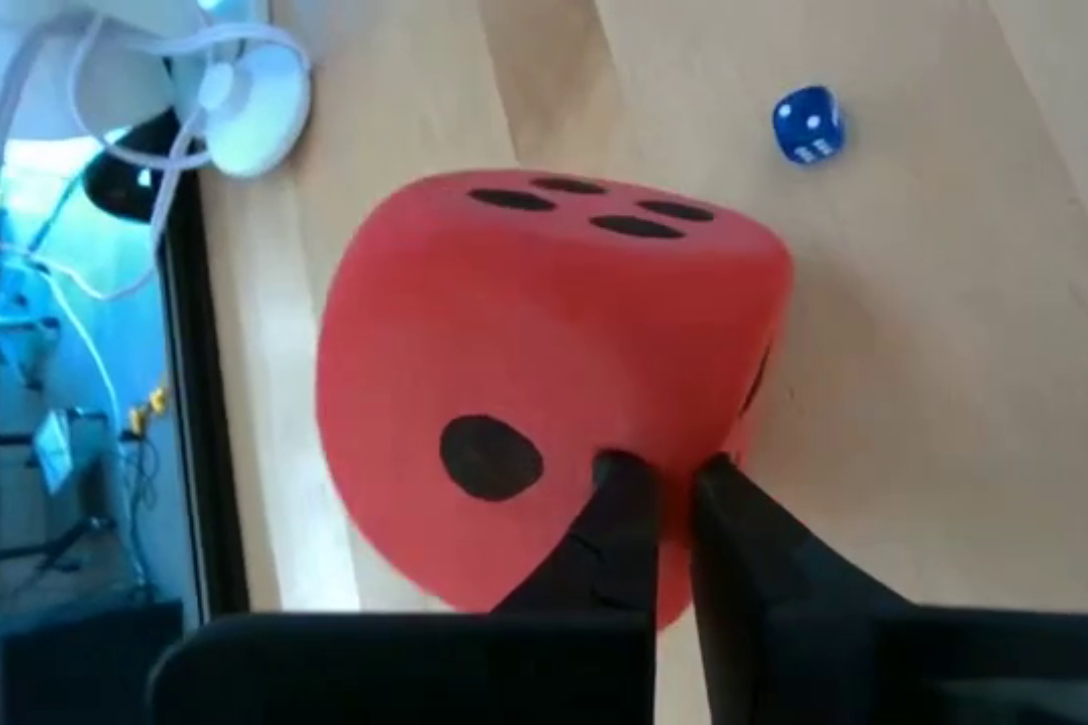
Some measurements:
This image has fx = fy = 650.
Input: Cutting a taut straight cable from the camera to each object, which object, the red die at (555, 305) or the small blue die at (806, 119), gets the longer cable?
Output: the small blue die
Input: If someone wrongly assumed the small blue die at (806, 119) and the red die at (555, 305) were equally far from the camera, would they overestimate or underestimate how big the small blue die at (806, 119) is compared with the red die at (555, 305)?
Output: underestimate
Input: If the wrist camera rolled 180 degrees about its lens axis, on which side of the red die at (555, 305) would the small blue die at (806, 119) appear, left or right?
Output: left
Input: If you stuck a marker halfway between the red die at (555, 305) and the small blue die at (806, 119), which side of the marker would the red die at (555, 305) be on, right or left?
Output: left
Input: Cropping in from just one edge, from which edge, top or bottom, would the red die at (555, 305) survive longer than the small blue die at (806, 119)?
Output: top
